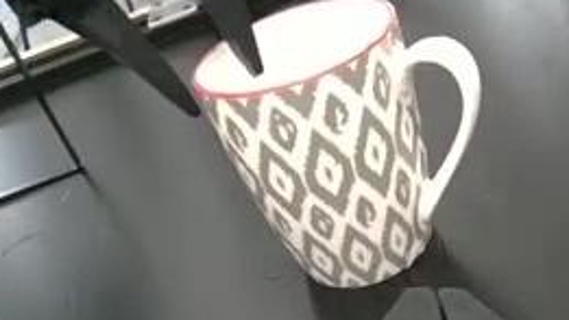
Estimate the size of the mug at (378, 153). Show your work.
Actual size ≈ 11.4 cm
Endpoints: (292, 6), (427, 237)
Apparent size = √((427 - 292)² + (237 - 6)²) = 268 px
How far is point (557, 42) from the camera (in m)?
0.438
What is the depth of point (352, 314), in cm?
29.2
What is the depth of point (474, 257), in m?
0.297
